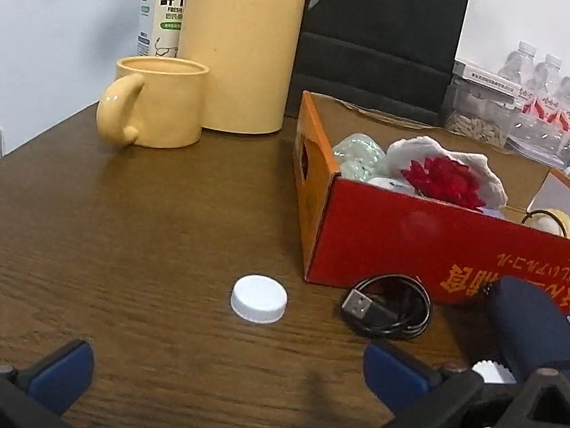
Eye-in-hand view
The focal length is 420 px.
Viewing this photo on a small screen that starts at the top and scrolls down, which of the yellow mug or the white lid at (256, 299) comes into view last? Answer: the white lid
In a coordinate system for this image where y increases upward, would the white lid get a higher y value than the yellow mug? Answer: no
Is it true or false that the yellow mug lies on the side of the white lid opposite the left? Answer: false
Scanning the image column by column from left to right, which do you reach first, the yellow mug or the white lid? Answer: the yellow mug
Assuming the white lid and the yellow mug were identical in real size, which would cover fewer pixels, the white lid or the yellow mug? Answer: the yellow mug
The left gripper takes the white lid and the right gripper takes the yellow mug, both held across their width. Which gripper is closed further, right arm or left arm? Answer: left arm
